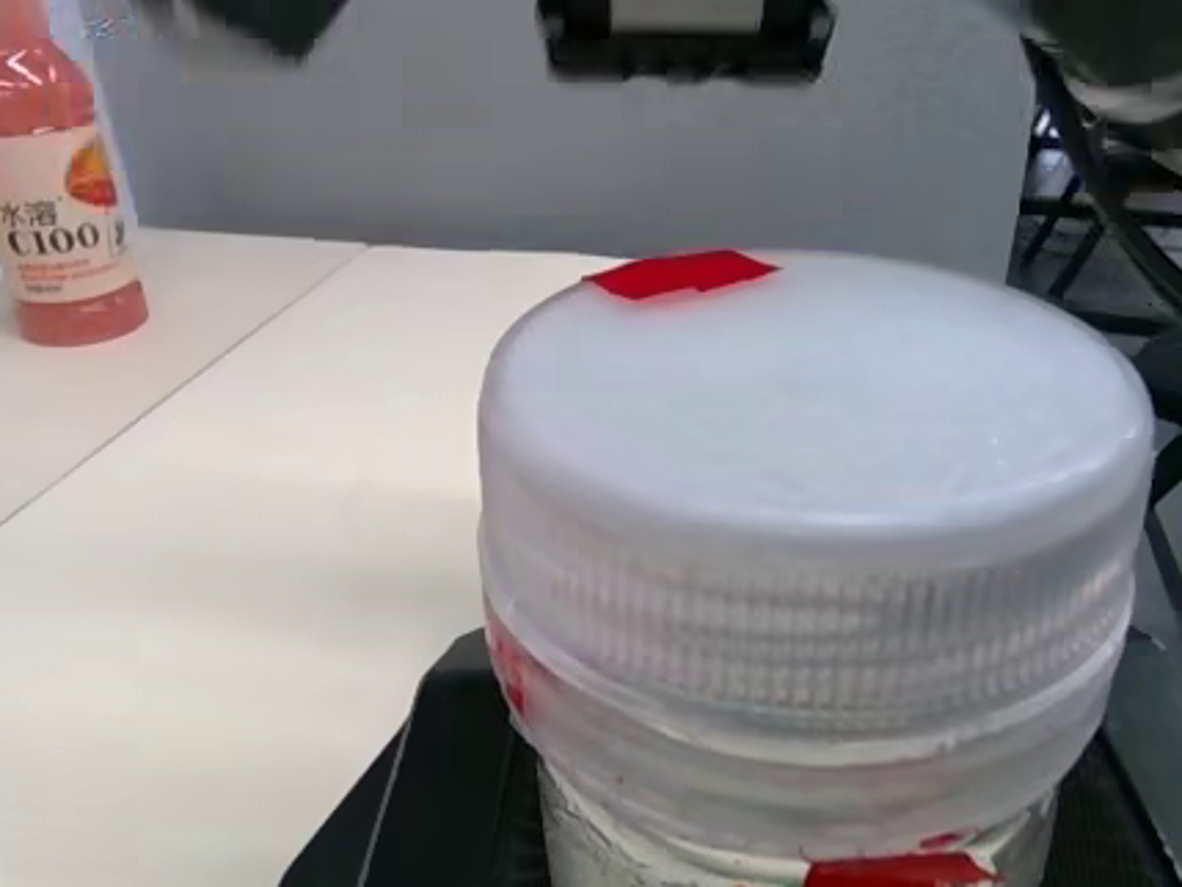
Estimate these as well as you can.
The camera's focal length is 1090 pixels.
[INFO] object width the white cap (inches): 1.4
[INFO] the white cap observed depth (inches): 2.2
